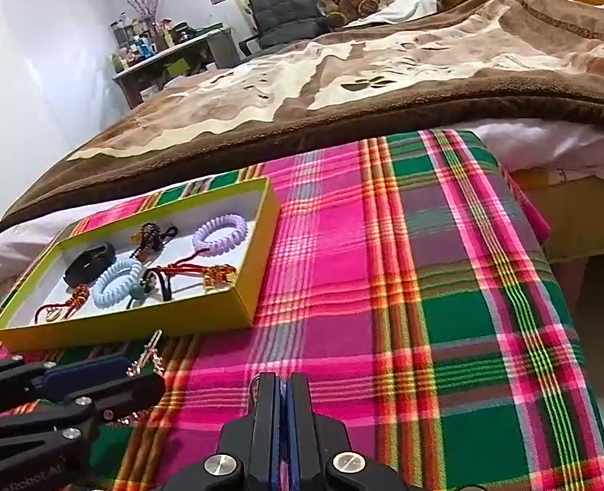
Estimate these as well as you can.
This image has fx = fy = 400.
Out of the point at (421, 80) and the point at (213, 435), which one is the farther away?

the point at (421, 80)

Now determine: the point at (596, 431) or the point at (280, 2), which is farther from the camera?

the point at (280, 2)

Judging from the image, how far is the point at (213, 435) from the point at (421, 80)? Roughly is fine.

33 inches

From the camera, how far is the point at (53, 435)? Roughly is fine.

5 inches

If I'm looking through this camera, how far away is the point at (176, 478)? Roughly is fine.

3 inches

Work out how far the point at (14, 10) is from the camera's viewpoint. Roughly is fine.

57 inches

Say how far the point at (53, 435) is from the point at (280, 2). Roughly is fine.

106 inches

